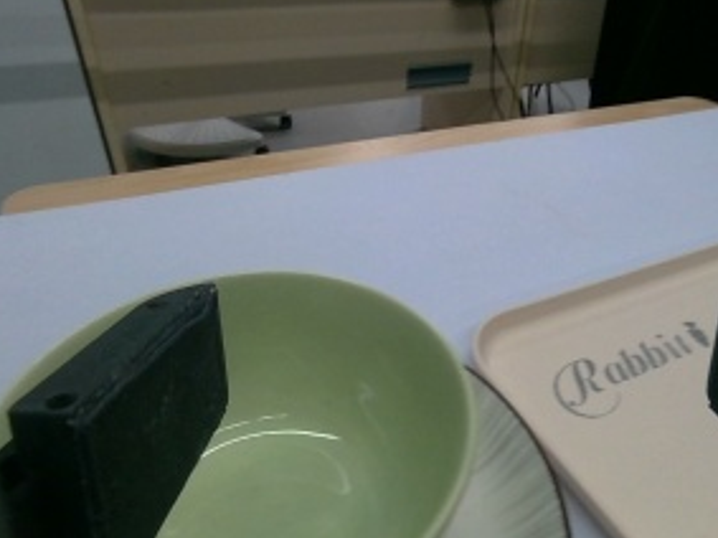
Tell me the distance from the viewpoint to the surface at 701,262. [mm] around 318 millimeters
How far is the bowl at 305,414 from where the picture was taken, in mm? around 205 millimeters
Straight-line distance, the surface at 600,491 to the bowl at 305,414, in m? around 0.113 meters
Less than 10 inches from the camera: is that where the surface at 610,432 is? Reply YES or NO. YES
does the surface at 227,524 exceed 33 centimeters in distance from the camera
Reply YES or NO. NO
